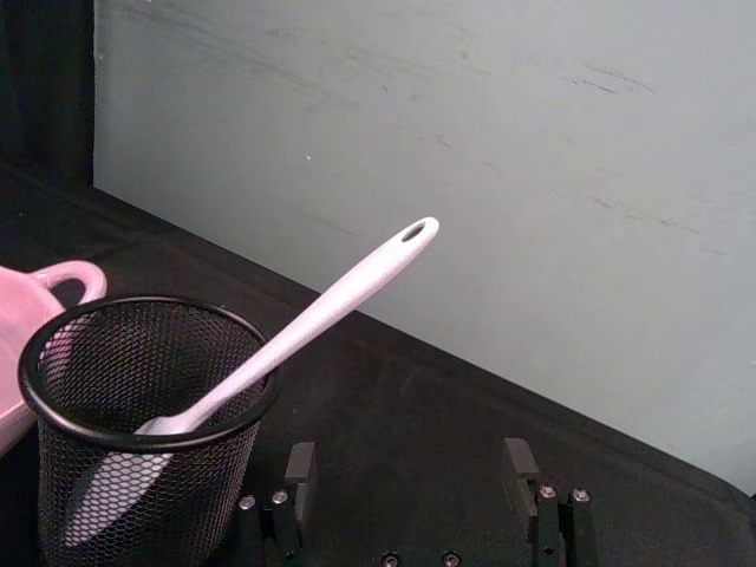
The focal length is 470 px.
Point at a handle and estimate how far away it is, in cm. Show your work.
Pixel: (392, 256)
Endpoints: (178, 429), (437, 221)
Size in the image = √((437 − 178)² + (429 − 221)²) = 332 px
True size ≈ 13.6 cm
Depth = focal length × true size ÷ size in the image = 470 × 13.6 ÷ 332 = 19.3 cm
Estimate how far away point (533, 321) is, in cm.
73.0
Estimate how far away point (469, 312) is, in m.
0.756
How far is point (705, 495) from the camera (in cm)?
36.9
